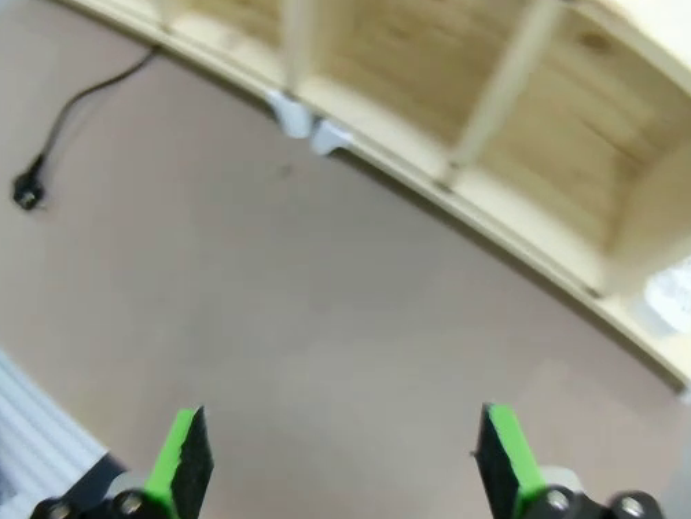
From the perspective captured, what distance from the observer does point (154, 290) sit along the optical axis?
48.7 centimetres

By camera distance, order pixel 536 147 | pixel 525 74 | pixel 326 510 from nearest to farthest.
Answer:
pixel 525 74 → pixel 326 510 → pixel 536 147

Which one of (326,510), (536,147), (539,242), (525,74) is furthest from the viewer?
(536,147)

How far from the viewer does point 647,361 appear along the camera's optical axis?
52.7cm

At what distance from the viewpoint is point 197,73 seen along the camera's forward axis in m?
0.583

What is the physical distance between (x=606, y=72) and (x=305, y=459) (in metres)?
0.503

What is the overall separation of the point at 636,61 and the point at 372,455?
1.569 feet

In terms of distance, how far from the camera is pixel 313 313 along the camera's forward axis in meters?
0.500

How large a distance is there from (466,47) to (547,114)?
0.123 metres

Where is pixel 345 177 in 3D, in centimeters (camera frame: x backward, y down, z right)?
(-55.5, -9.2, 0.0)

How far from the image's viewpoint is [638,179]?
518 millimetres

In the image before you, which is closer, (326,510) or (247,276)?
(326,510)

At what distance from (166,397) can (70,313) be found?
139 mm

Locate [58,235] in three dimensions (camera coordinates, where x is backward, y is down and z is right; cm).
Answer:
(-49.3, -3.0, -32.0)

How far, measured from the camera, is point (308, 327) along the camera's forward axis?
494 millimetres

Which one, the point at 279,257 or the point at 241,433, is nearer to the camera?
the point at 241,433

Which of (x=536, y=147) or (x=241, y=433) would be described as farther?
(x=536, y=147)

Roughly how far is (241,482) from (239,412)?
0.069m

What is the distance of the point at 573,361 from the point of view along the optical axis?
1.693ft

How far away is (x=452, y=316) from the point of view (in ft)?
1.694

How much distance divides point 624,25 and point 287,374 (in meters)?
0.410

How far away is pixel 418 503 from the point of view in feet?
1.471

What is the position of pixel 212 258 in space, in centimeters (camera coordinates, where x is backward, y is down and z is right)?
(-50.6, -0.1, -13.8)
